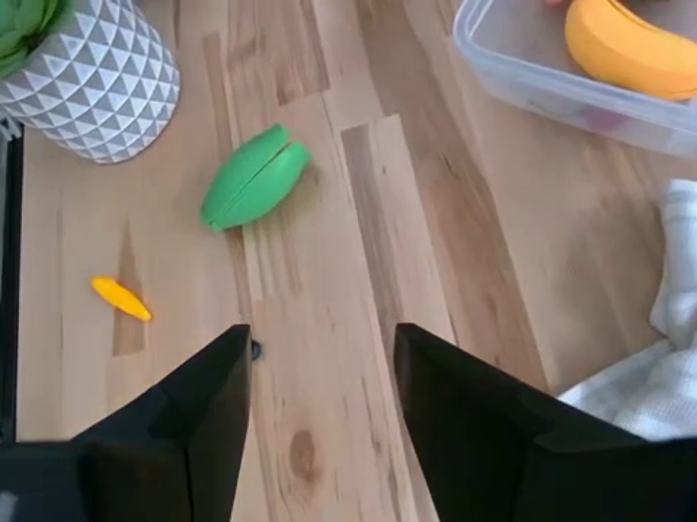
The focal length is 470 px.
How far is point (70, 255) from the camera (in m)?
0.42
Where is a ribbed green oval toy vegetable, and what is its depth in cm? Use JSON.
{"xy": [261, 173], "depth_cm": 31.8}
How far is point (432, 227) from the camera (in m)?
0.31
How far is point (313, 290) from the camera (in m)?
0.33
